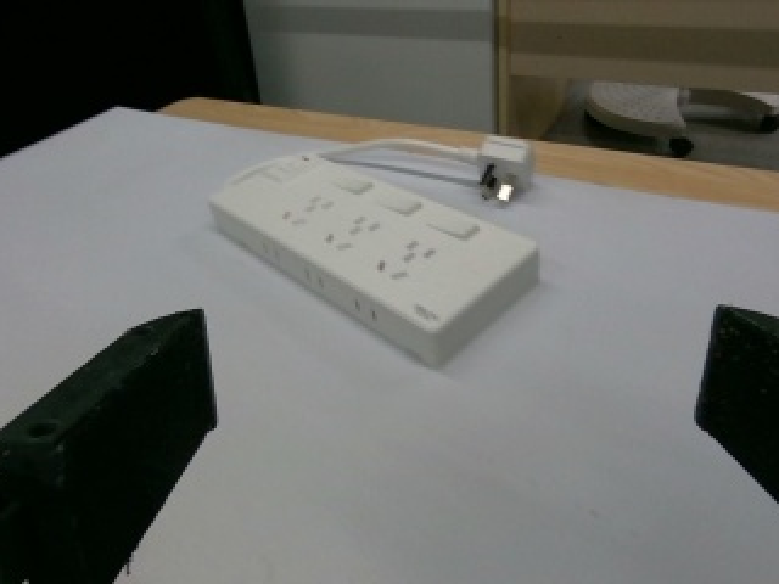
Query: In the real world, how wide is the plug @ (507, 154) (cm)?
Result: 3.2 centimetres
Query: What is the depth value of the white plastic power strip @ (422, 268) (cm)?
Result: 27.6 centimetres
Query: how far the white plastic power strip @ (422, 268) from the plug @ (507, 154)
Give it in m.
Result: 0.123 metres
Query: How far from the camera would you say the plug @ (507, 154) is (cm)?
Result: 34.9 centimetres
